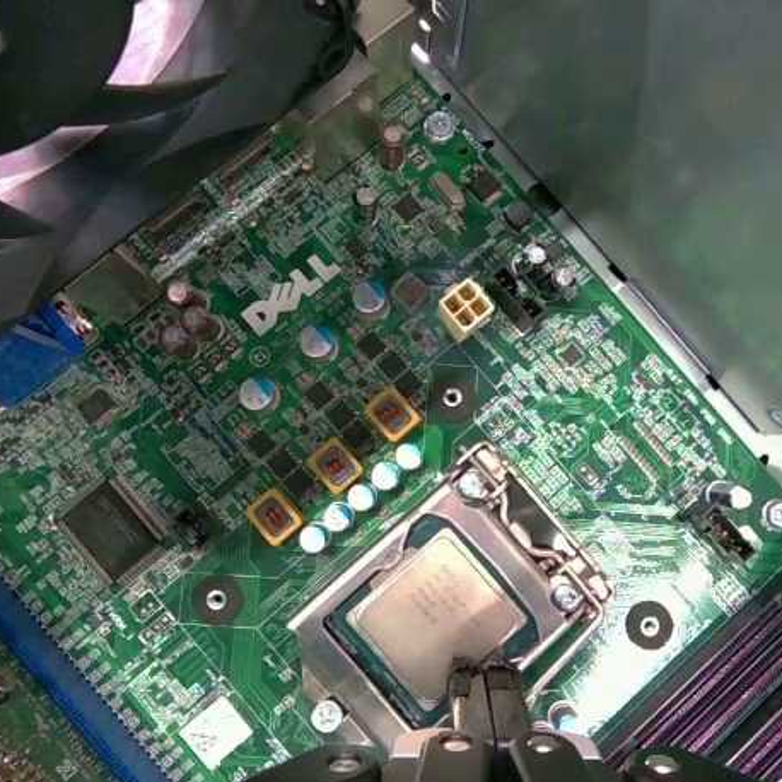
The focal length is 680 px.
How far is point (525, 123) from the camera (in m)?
0.170
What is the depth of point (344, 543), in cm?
16.3
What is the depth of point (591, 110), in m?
0.144
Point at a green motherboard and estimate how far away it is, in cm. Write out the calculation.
Location: (572, 393)
Endpoints: (112, 710), (612, 286)
Span in the image = √((612 - 112)² + (710 - 286)²) = 656 px
Physical span ≈ 16.1 cm
Distance = focal length · physical span / span in the image = 680 · 16.1 / 656 = 16.7 cm
